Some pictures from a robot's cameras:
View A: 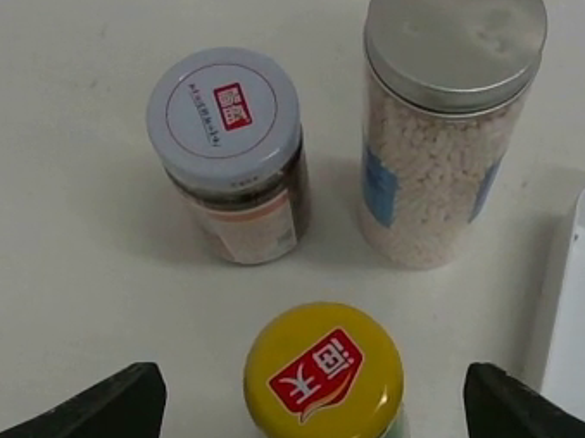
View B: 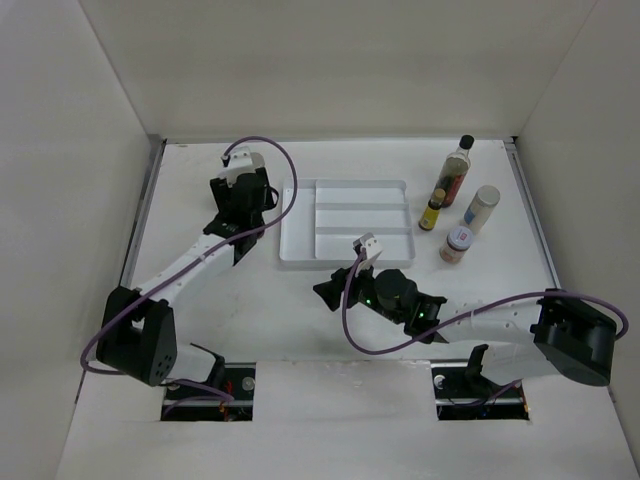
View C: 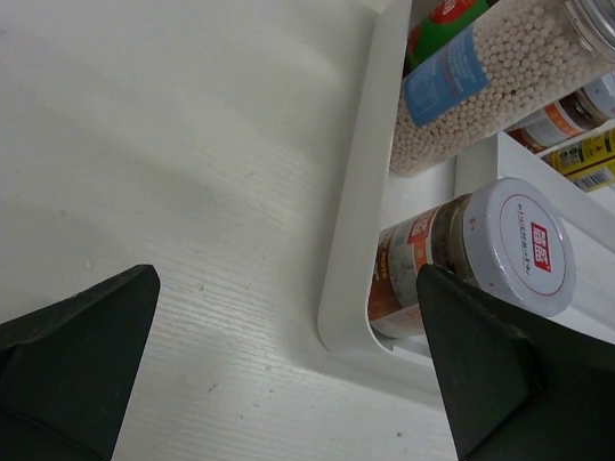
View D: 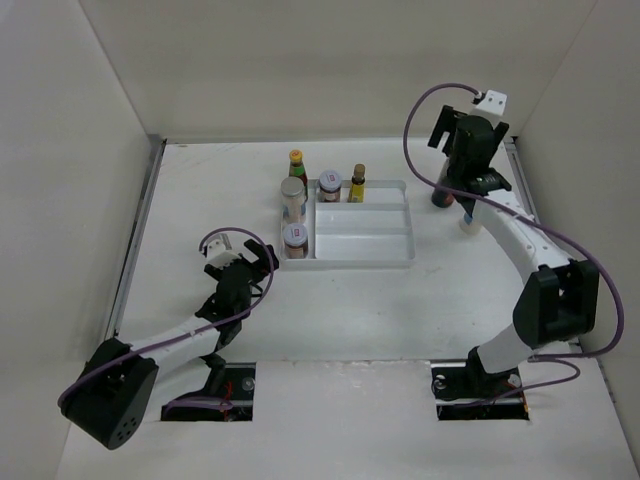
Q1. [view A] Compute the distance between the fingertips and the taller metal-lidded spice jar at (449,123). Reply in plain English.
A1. My estimate: 4.4 inches.

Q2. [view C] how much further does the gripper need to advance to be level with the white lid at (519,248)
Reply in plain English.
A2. 1.0 inches ahead.

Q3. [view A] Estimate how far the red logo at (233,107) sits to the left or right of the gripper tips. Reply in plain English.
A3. My estimate is 1.3 inches to the left.

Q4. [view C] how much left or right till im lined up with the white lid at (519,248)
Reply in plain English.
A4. About 3.7 inches to the right.

